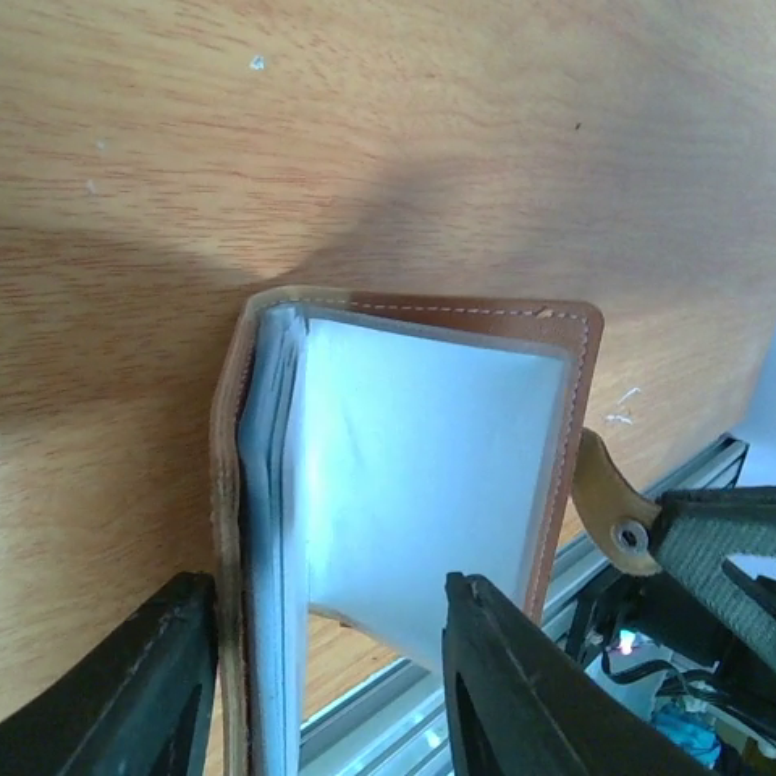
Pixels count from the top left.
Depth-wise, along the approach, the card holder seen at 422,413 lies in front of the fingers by 4.7 cm.
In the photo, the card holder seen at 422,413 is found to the right of the gripper.
